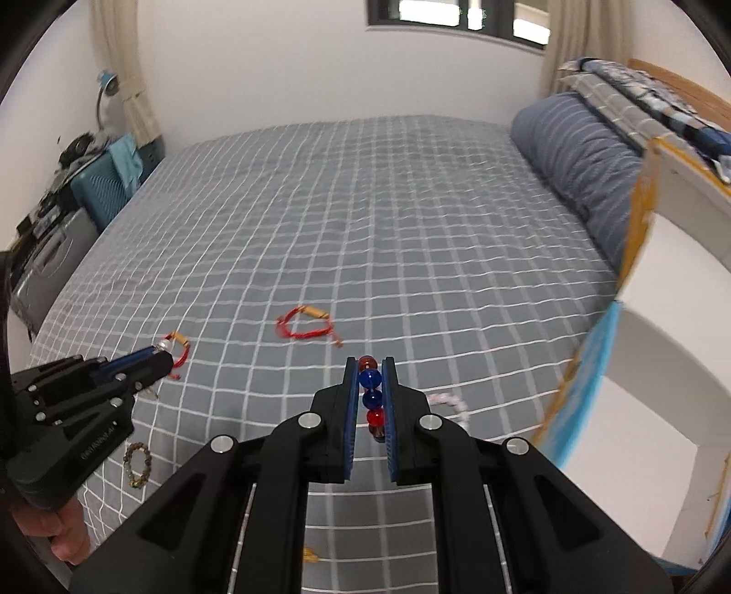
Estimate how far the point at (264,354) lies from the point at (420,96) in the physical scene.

1022 mm

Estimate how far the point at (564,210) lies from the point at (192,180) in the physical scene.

1154 mm

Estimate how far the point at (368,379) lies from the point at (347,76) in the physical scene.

1086 mm

